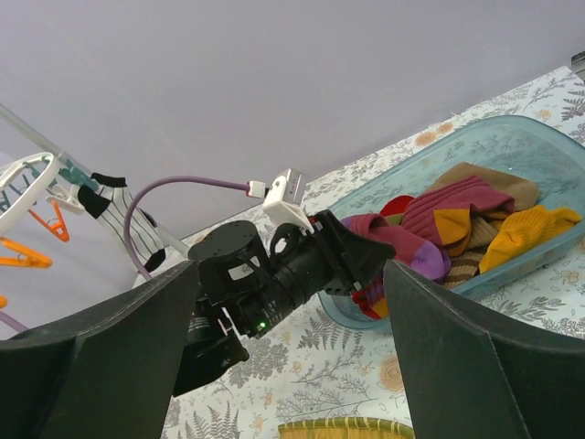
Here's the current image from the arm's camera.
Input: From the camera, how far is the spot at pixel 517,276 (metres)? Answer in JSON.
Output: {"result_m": 0.40}
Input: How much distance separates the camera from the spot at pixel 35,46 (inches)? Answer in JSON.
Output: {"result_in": 28}
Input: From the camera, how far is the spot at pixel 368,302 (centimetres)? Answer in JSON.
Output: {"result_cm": 47}
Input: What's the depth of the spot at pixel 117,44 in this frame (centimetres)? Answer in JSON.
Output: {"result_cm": 68}
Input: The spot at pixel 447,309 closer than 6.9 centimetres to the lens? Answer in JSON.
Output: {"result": false}
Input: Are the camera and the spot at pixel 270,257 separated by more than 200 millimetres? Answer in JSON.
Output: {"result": true}
